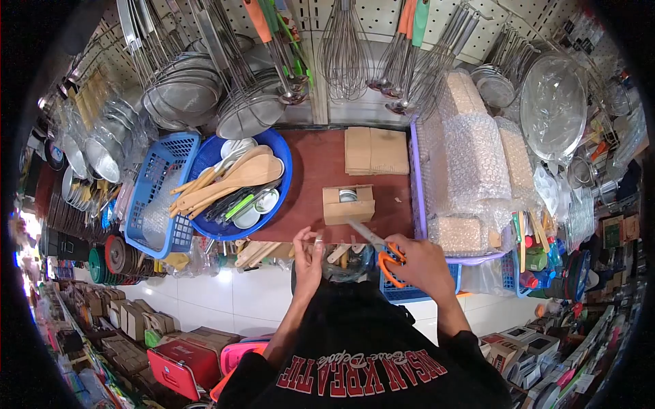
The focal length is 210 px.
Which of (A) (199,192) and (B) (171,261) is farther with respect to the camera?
(B) (171,261)

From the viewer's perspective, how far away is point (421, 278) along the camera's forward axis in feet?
1.008

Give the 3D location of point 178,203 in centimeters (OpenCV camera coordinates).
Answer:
(-41.5, -0.8, 44.0)

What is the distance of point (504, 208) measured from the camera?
371mm

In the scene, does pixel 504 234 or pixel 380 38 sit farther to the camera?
pixel 504 234

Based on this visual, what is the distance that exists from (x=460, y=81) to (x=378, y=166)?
366mm

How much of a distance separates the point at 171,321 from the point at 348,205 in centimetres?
191.3

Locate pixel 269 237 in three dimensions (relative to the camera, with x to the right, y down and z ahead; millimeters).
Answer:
(-195, 90, 588)

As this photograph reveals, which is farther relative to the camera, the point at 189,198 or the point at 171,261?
the point at 171,261

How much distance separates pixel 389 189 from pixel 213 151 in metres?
0.605

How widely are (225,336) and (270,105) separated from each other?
157.5 centimetres

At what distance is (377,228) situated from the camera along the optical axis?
623 mm

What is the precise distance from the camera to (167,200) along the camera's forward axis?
0.577m

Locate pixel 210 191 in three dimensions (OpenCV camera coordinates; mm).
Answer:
(-336, -38, 489)

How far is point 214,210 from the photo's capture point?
550mm

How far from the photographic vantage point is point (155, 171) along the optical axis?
1.980ft

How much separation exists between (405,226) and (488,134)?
1.240 ft

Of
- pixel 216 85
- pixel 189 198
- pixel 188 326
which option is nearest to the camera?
pixel 216 85

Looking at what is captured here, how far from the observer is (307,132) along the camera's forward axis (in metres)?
0.711

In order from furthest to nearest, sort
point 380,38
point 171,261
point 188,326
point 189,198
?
1. point 188,326
2. point 171,261
3. point 189,198
4. point 380,38

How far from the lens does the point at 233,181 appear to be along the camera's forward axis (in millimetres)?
524

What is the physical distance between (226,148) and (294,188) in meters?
0.253

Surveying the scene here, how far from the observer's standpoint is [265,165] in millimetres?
576
